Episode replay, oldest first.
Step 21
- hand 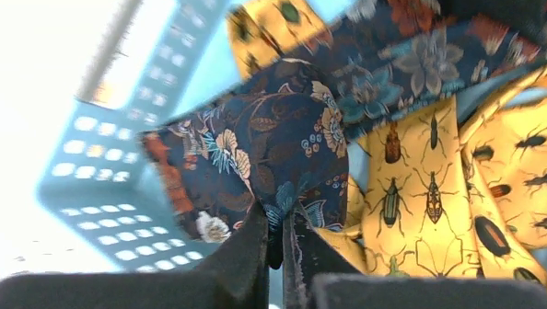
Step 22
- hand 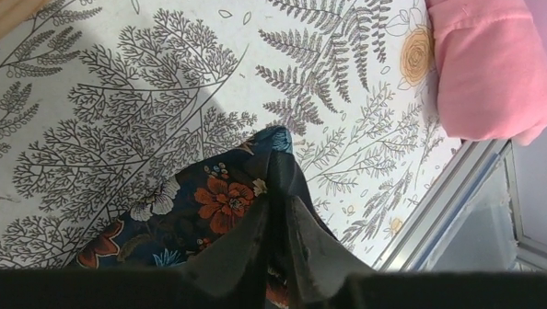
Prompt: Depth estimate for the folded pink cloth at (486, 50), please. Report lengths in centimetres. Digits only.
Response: 26.5

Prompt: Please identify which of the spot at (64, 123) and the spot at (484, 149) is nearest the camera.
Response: spot at (64, 123)

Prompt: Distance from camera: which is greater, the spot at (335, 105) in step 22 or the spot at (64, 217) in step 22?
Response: spot at (335, 105) in step 22

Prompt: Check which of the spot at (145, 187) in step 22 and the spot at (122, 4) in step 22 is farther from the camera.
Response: spot at (145, 187) in step 22

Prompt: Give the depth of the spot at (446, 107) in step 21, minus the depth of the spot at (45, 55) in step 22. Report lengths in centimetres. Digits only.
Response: 5.7

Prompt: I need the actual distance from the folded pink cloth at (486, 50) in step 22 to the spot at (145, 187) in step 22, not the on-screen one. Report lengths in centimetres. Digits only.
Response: 23.5

